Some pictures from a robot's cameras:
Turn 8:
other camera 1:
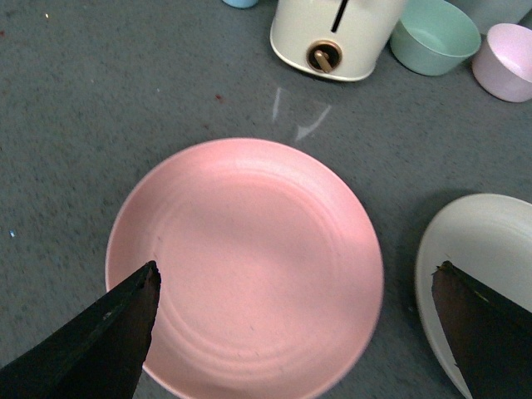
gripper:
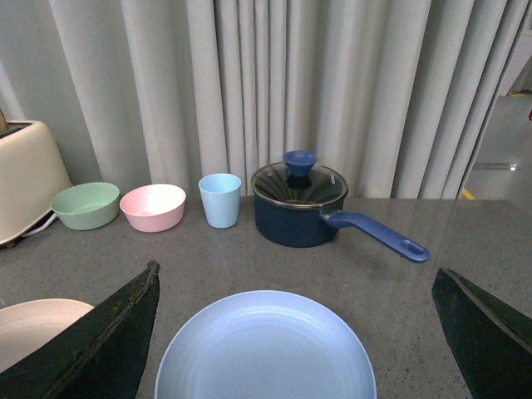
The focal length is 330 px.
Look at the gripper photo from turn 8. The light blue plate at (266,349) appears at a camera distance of 38.5 centimeters.
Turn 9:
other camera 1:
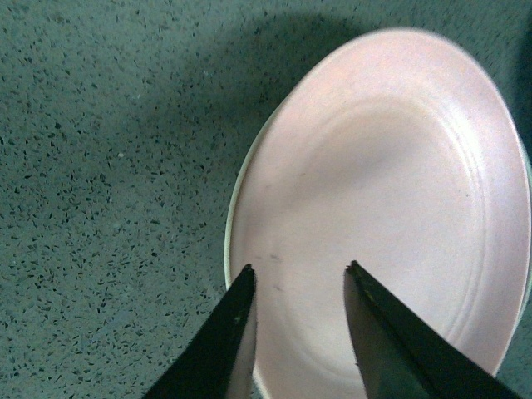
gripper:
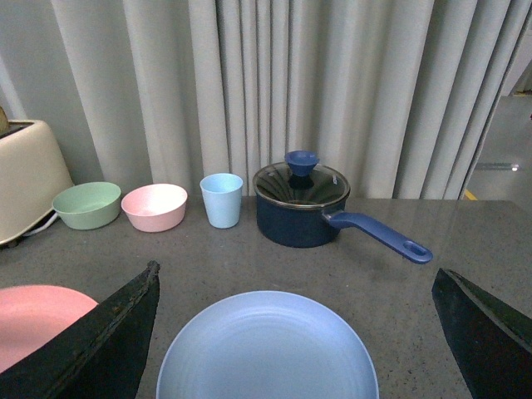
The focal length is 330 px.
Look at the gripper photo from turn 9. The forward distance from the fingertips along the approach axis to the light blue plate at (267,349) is 17.2 centimeters.
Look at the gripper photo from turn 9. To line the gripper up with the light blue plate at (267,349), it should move 0.8 centimeters left and 27.0 centimeters down.
